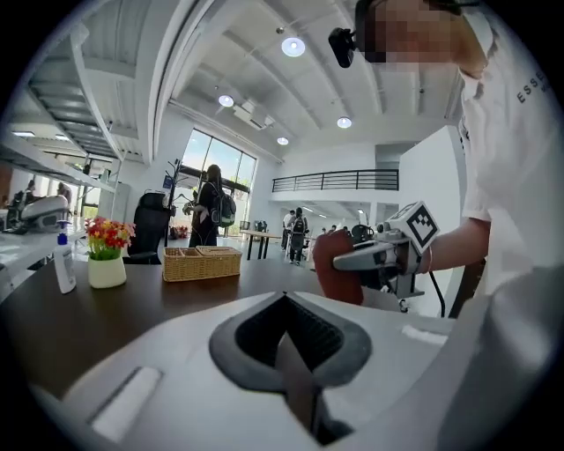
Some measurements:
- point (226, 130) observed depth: 5.0 metres
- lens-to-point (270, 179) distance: 7.2 metres
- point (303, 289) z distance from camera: 0.5 metres
